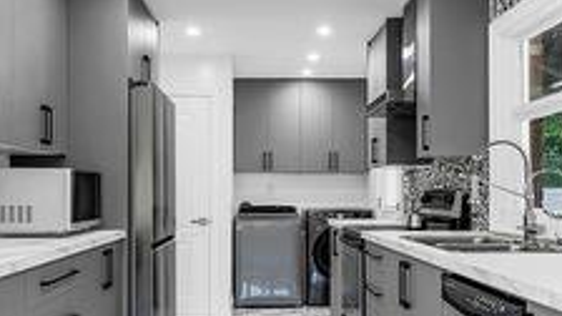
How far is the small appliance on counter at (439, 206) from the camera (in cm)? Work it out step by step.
Edges: (414, 212), (472, 212)
Physical size ≈ 32.5 cm
Size in the image = 472 − 414 = 58 px
Focal length ≈ 700 px
Depth = focal length × physical size ÷ size in the image = 700 × 32.5 ÷ 58 = 392.2 cm
